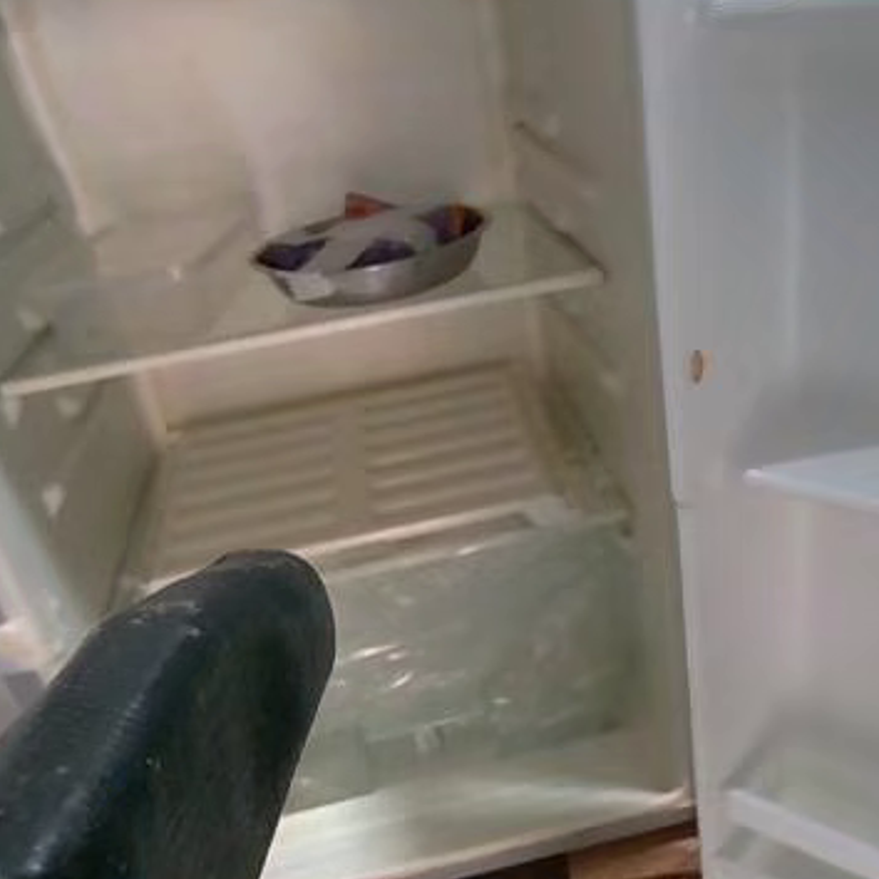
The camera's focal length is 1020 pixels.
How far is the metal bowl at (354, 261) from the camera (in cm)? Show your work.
Actual size ≈ 13.6 cm
Edge pixels: (266, 274), (477, 245)
Size in pixels = √((477 - 266)² + (274 - 245)²) = 213 px
Distance from the camera = focal length × actual size / size in pixels = 1020 × 13.6 / 213 = 65.1 cm
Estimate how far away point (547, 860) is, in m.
0.860
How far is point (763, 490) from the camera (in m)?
0.509
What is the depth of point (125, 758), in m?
0.063
